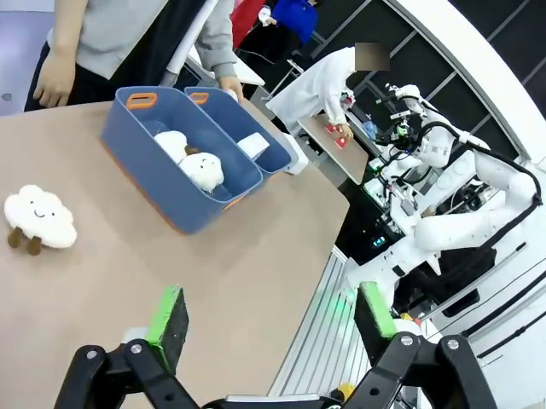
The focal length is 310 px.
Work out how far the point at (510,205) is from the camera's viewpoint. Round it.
Its depth is about 70 cm.
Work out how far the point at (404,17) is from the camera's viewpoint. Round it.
Its depth is about 342 cm.
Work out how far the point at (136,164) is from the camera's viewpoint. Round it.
Its depth is about 46 cm.
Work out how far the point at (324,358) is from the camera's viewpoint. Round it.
Its depth is about 72 cm.
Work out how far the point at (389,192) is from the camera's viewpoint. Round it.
Its depth is about 217 cm.
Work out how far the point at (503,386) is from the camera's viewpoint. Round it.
Its depth is about 159 cm.
